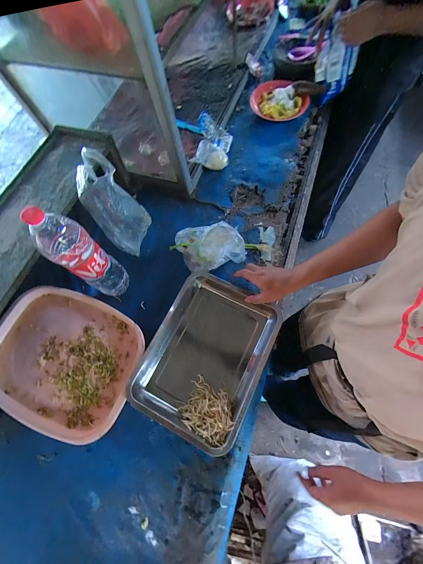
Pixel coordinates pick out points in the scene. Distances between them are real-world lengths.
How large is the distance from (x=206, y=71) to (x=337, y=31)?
45.1 cm

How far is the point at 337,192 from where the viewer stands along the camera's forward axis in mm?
1310

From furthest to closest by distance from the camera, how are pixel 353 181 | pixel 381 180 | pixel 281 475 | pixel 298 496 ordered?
pixel 381 180, pixel 353 181, pixel 281 475, pixel 298 496

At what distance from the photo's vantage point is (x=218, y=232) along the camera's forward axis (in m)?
0.559

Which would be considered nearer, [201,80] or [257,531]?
[201,80]

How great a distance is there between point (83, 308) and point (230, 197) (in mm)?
550

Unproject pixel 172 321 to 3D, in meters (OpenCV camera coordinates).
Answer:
(-0.098, 0.101, 0.586)

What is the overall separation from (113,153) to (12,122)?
2154mm

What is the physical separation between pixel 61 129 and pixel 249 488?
1607 millimetres

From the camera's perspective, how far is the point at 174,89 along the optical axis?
2.857ft

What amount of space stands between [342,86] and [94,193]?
985 mm

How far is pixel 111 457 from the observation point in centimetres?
50.0

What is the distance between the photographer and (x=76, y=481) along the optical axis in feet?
1.637

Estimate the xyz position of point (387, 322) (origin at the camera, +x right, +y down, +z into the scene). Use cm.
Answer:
(21.5, 5.0, 28.2)

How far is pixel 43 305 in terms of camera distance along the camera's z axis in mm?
641

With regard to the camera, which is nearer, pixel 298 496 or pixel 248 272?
pixel 248 272

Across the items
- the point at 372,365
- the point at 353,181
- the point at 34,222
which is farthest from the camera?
the point at 353,181

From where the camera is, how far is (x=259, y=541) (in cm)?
100.5

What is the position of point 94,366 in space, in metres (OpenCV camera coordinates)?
(-0.280, 0.203, 0.555)

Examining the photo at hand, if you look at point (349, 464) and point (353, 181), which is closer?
point (349, 464)

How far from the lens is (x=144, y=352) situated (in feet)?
1.795

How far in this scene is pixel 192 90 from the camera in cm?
87.7

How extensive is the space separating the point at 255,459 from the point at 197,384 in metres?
0.913
